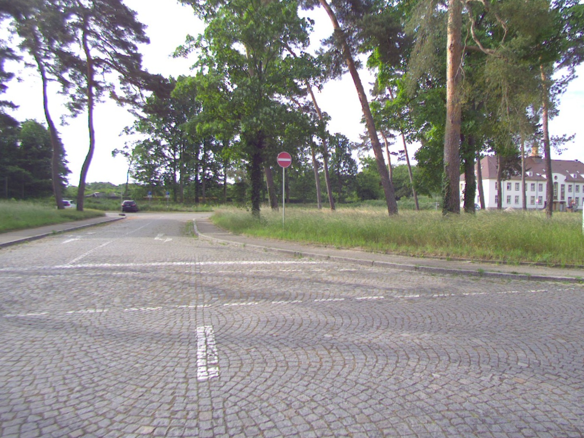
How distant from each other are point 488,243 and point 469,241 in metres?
0.53

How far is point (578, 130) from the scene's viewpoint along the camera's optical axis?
1262cm

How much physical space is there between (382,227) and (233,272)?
18.4 ft

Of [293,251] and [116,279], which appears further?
[293,251]

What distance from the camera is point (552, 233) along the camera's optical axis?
34.7ft

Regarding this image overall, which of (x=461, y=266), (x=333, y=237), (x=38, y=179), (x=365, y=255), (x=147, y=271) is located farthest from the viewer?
(x=38, y=179)

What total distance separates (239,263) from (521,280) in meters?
6.46

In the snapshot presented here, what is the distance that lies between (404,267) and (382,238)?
95.0 inches

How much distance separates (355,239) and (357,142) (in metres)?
49.1

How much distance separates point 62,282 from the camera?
7368 millimetres

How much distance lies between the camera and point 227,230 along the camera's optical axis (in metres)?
19.6

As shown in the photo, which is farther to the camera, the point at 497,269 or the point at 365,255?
the point at 365,255

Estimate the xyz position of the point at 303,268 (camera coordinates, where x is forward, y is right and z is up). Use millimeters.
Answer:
(9426, 288, -1129)

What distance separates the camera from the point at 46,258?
10682 millimetres

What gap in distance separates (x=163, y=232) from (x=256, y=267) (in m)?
11.8

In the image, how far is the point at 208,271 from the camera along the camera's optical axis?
8.87 m

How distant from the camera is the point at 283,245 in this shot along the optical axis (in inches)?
540

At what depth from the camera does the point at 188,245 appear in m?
14.1

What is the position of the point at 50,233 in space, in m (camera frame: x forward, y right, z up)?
(17.79, -10.43, -0.59)

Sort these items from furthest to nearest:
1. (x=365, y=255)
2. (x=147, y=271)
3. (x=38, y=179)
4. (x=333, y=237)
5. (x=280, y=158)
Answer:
(x=38, y=179) > (x=280, y=158) > (x=333, y=237) > (x=365, y=255) > (x=147, y=271)

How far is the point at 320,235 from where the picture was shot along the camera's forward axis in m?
14.0

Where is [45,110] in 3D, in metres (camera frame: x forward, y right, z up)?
(37.42, -22.60, 9.60)

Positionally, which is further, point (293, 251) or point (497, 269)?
point (293, 251)
